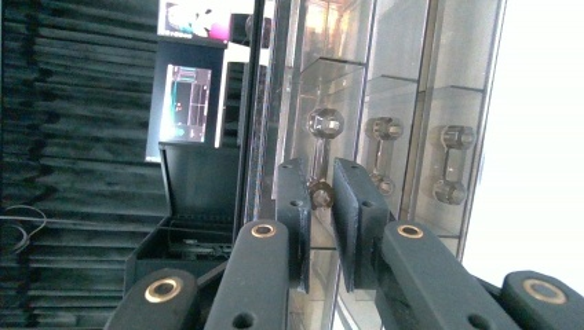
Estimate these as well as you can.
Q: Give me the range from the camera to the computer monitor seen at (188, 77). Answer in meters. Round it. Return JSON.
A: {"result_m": 1.39}
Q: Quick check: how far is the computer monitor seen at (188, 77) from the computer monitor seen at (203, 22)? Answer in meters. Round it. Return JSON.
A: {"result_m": 0.25}
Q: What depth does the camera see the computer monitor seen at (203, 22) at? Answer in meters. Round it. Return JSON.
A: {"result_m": 1.29}
